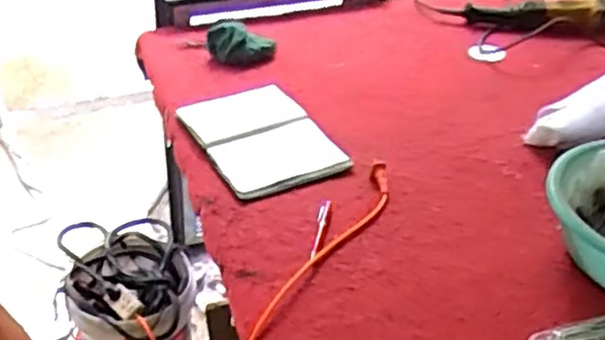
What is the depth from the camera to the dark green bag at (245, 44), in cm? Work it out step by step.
Opposite edges: (206, 37), (275, 54)
Physical size parallel to the image plane ≈ 14.8 cm
Size in the image = sqrt((275 - 206)^2 + (54 - 37)^2) = 71 px
Focal length ≈ 690 px
Depth = focal length * physical size / size in the image = 690 * 14.8 / 71 = 143.8 cm
